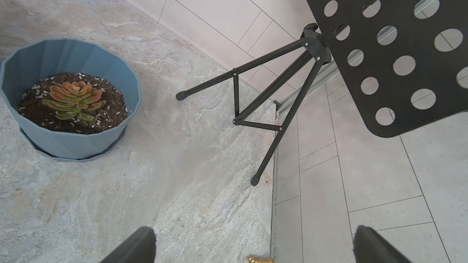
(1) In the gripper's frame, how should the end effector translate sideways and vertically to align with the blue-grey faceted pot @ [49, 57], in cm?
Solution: 28.1 cm to the left; 3.0 cm up
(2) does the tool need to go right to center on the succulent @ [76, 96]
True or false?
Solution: false
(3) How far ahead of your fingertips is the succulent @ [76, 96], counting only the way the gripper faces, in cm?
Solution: 20.8 cm
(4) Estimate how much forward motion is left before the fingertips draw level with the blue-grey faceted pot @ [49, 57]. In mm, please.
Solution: 226 mm
